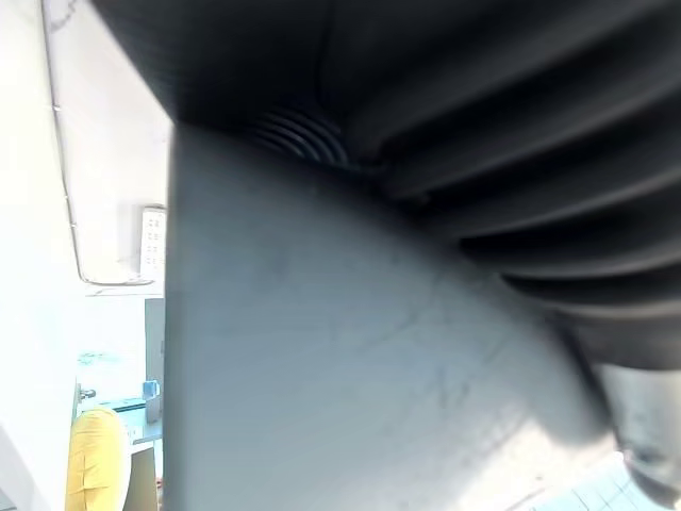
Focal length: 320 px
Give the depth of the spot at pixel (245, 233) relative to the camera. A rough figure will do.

0.06 m.

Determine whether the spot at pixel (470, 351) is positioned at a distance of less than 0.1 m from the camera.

Yes.

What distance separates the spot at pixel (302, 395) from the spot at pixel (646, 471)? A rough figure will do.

0.07 m.

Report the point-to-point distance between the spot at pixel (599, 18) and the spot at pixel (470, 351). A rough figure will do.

0.05 m.

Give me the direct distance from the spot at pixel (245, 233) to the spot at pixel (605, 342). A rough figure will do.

0.07 m.

